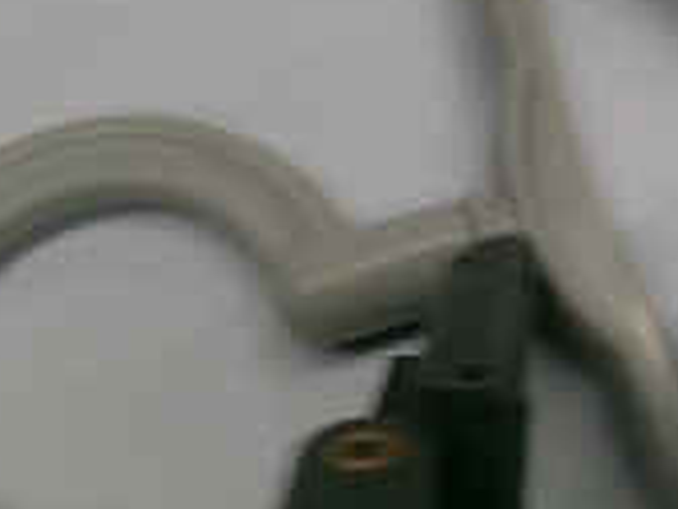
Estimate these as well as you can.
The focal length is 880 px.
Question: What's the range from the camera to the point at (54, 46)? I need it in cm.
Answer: 13.4 cm.

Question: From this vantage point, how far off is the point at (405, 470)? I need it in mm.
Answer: 62 mm.

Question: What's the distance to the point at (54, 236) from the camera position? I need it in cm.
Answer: 11.5 cm.

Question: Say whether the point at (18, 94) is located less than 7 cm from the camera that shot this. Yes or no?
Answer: No.

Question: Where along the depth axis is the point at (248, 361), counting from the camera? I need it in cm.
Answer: 10.9 cm.

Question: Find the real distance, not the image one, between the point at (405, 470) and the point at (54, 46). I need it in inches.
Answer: 3.7 in.

